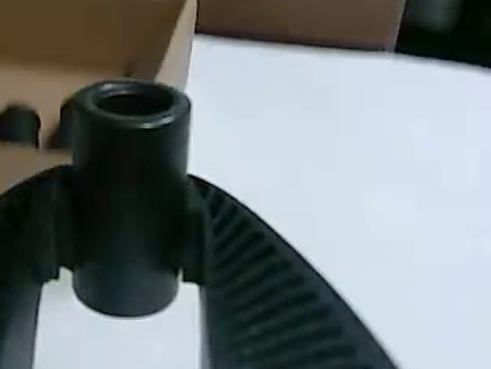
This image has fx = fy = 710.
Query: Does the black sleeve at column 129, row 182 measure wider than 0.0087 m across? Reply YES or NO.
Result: YES.
